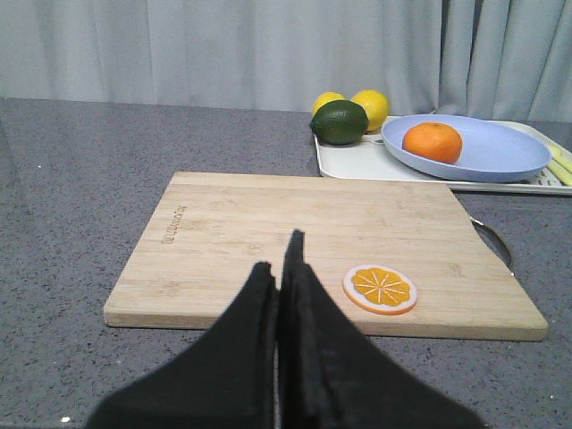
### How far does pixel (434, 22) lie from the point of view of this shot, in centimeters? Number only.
73.6

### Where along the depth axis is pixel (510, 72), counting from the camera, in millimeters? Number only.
798

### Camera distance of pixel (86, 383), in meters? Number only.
0.283

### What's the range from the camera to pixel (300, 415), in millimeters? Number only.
72

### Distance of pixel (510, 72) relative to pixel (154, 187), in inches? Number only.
26.0

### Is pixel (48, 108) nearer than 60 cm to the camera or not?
No.

